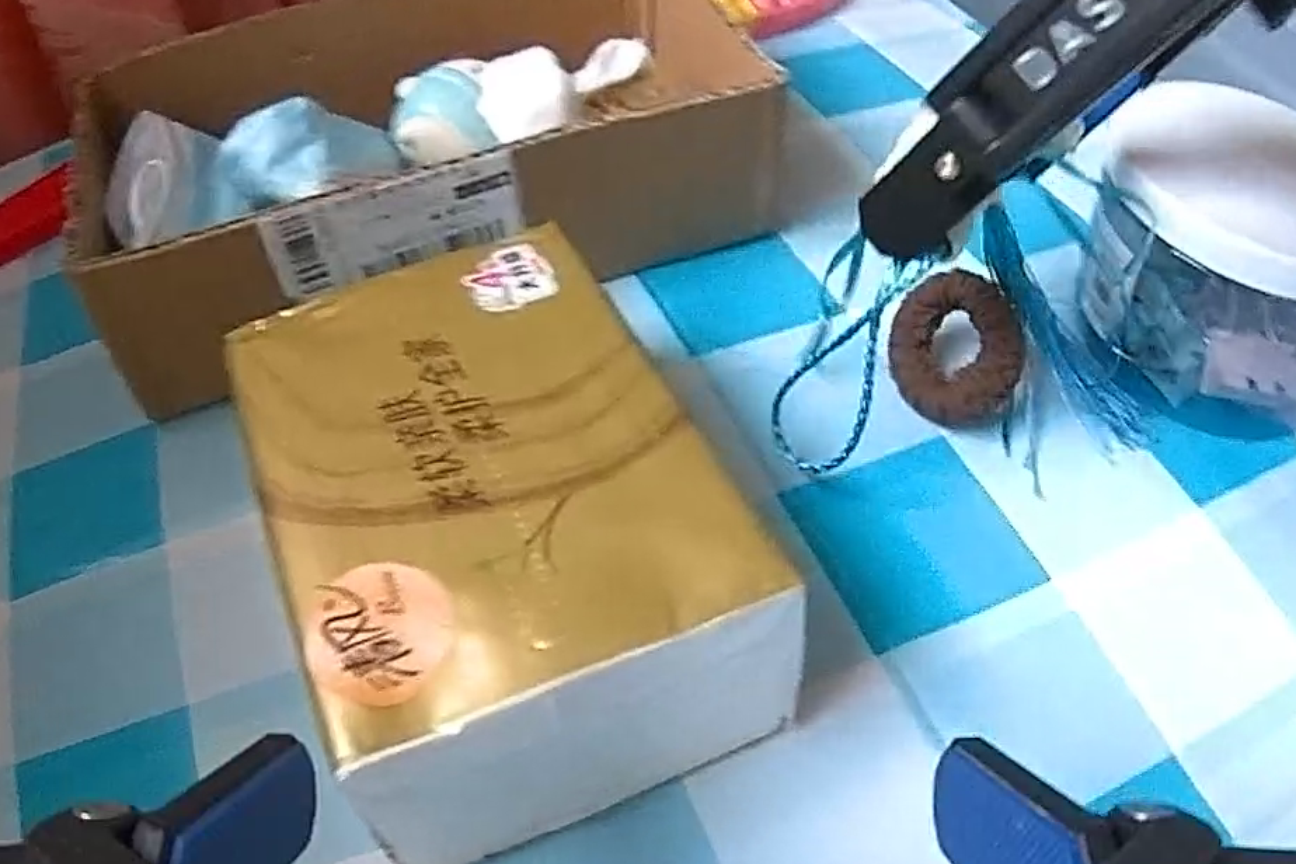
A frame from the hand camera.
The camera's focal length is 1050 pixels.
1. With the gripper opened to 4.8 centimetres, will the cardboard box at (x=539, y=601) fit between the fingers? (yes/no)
No.
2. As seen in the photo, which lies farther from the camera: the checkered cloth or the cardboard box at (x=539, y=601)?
The checkered cloth.
